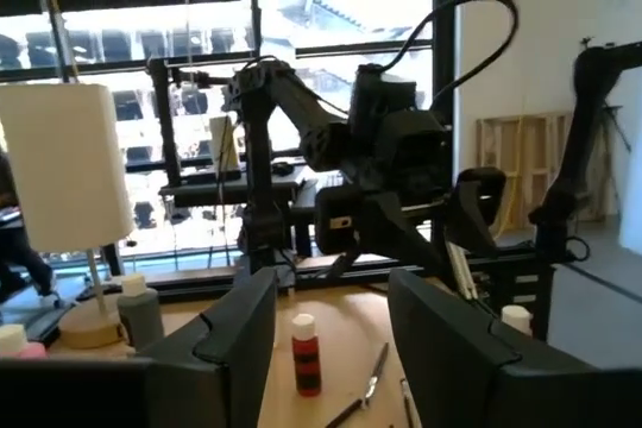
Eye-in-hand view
If the tall pink bottle at pixel (11, 345) got shoved away from the dark handle at pixel (354, 406), would it move to the right from the camera's view?
Answer: no
If a crop box centered on the tall pink bottle at pixel (11, 345) were slid until it was centered on the dark handle at pixel (354, 406), would it slide left or right?
Answer: right
